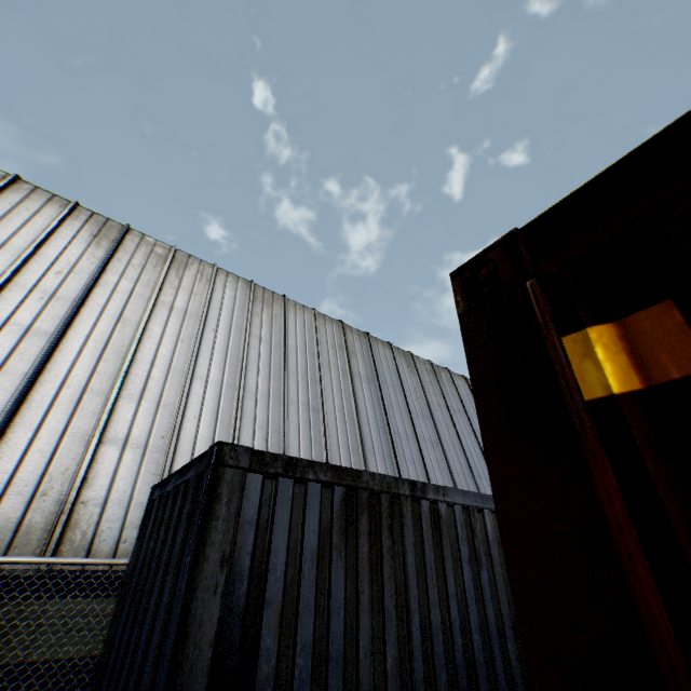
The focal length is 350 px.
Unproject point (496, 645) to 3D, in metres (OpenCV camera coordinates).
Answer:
(1.61, 3.21, 3.70)

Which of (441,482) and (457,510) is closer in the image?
(457,510)

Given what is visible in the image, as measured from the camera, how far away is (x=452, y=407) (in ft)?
55.2

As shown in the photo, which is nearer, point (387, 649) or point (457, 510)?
point (387, 649)

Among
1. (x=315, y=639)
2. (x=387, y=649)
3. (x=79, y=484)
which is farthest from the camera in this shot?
(x=79, y=484)

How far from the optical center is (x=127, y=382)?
8.19 metres

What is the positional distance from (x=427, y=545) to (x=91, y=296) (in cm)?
980

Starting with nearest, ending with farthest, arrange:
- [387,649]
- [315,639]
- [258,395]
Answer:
[315,639], [387,649], [258,395]

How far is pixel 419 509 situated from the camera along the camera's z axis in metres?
3.89

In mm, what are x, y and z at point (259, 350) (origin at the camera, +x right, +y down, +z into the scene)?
(-2840, 161, 11430)

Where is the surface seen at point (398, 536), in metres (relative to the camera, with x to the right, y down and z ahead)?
(0.55, 1.97, 3.58)

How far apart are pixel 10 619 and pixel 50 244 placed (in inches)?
332

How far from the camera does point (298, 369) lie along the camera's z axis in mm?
11969

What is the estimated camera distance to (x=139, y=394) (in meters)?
8.18

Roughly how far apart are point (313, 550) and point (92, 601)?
17.6ft

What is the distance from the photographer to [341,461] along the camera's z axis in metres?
10.6

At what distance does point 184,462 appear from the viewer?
783cm

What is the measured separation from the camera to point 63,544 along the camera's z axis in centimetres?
585

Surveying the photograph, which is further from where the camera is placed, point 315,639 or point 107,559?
point 107,559

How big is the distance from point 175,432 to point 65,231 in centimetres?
681

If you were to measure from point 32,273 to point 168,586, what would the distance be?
30.4ft

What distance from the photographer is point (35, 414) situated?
6.73 metres

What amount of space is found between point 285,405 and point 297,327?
385cm
